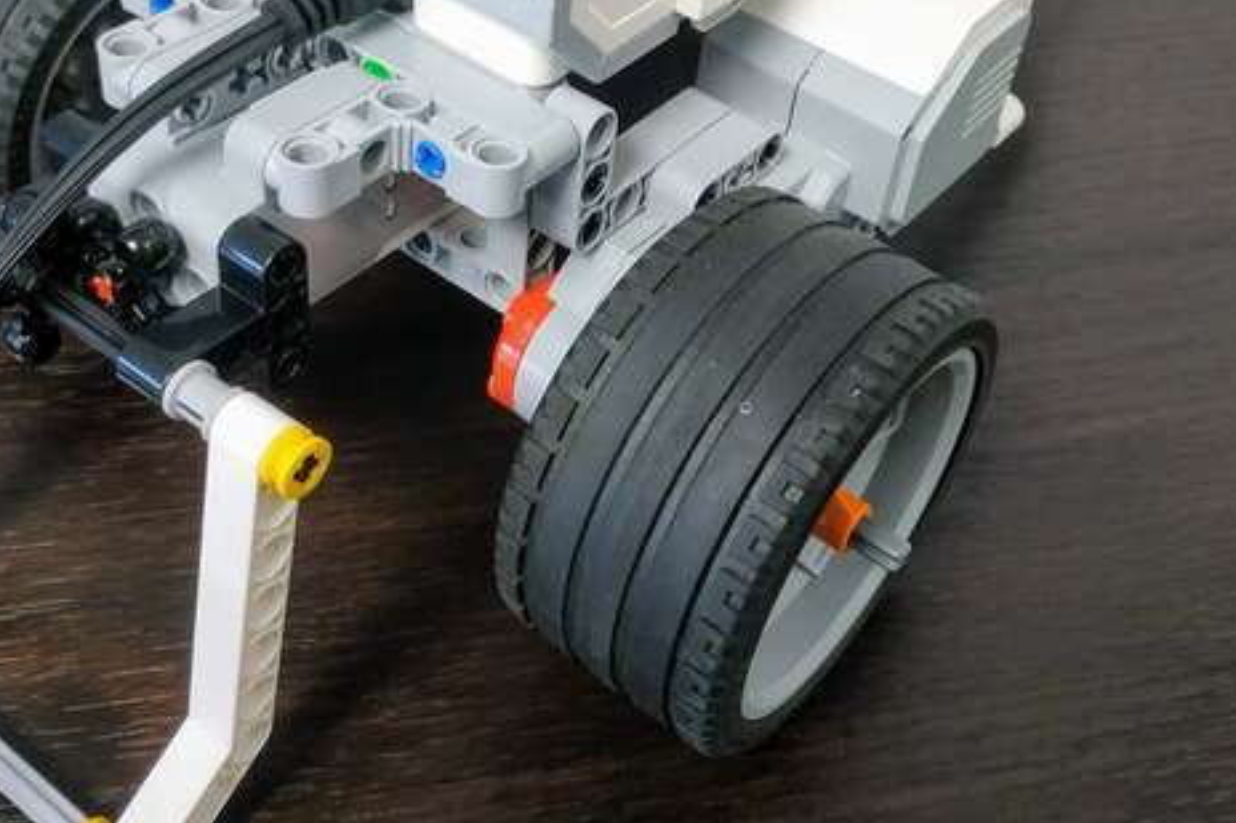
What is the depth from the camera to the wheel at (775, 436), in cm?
19.9
